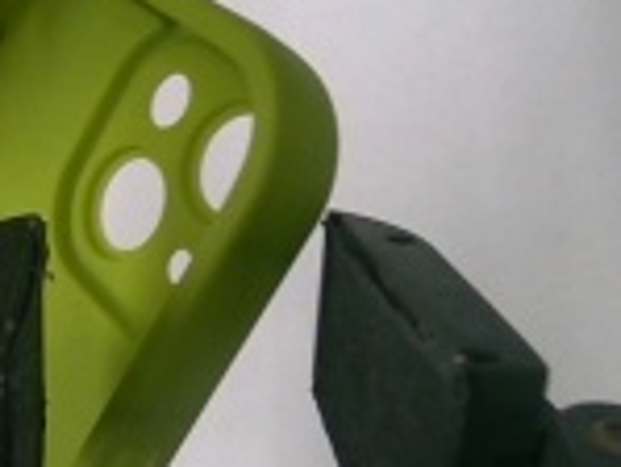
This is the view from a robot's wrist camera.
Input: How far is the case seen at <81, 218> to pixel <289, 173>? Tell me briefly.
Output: The straight-line distance between the case seen at <81, 218> and pixel <289, 173> is 4.0 cm.
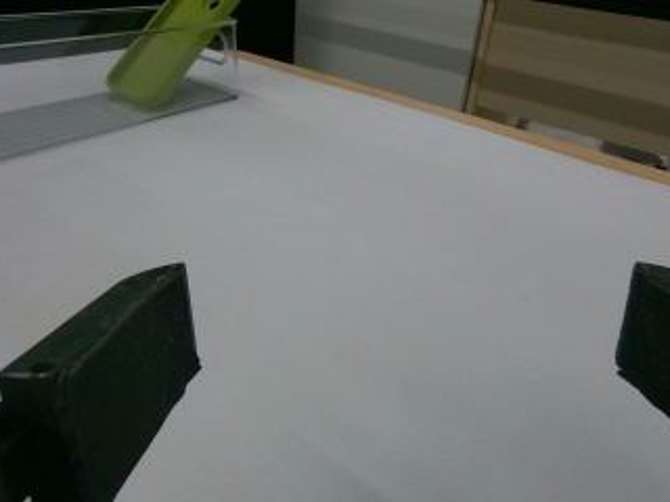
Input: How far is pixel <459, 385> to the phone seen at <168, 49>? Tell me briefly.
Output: The straight-line distance between pixel <459, 385> and the phone seen at <168, 49> is 37.3 cm.
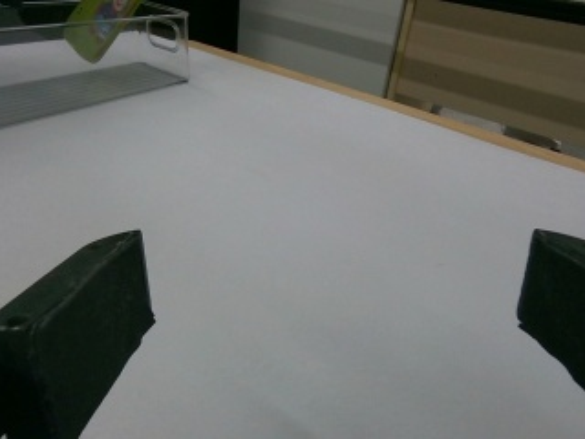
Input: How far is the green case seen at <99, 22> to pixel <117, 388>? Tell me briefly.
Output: The straight-line distance between the green case seen at <99, 22> and pixel <117, 388> is 33.8 cm.
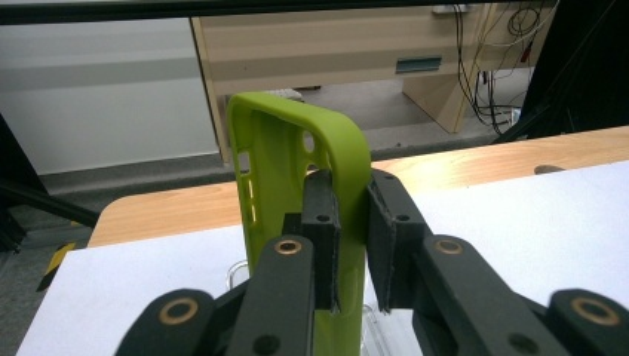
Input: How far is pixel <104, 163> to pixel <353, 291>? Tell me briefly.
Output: The straight-line distance between pixel <104, 163> and pixel <353, 291> is 151.6 cm.
